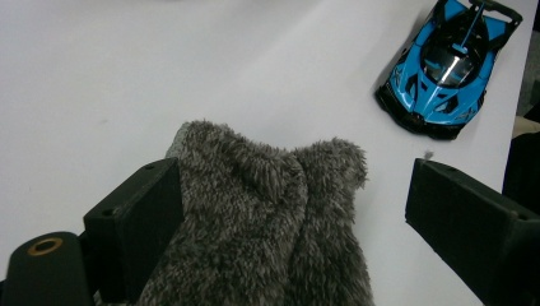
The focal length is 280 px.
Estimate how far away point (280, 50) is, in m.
0.235
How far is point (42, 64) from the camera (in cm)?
20.3
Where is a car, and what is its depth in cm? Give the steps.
Pixel: (429, 93)
Edges: (414, 38), (486, 86)
Size in pixels = √((486 - 414)² + (86 - 38)²) = 87 px
Real size ≈ 6.5 cm
Distance = focal length × real size / size in pixels = 280 × 6.5 / 87 = 20.9 cm
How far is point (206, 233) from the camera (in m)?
0.133
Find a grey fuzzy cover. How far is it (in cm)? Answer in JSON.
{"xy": [262, 250], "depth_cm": 11.8}
